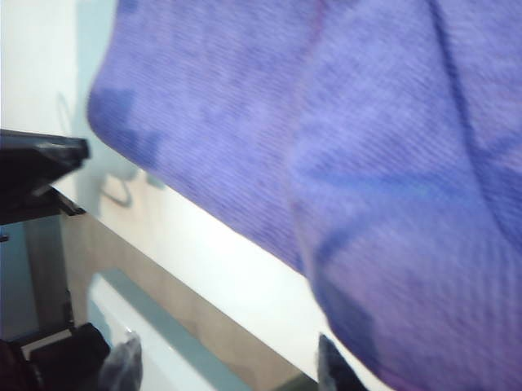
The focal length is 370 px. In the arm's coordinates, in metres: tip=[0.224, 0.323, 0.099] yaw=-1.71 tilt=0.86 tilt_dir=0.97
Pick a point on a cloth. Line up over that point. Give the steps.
Cloth: pixel (347, 130)
Where the gripper would land: (368, 271)
Offset right in the image ≈ 0.000 m
Offset up in the image ≈ 0.051 m
Image right, in the arm's axes = (cos(yaw), sin(yaw)) = (cos(-1.71), sin(-1.71)) = (-0.139, -0.990)
Image up, in the arm's axes = (-sin(yaw), cos(yaw)) = (0.990, -0.139)
Move = offset right × image right + offset up × image up = 0.000 × (-0.139, -0.990) + 0.051 × (0.990, -0.139) = (0.050, -0.007) m
Target = tip + move = (0.224, 0.323) + (0.050, -0.007) = (0.274, 0.316) m
Length of the move = √(0.050² + (-0.007)²) = 0.050 m
Lined up before the move (within 0.02 m)? 0.050 ≥ 0.02, so no
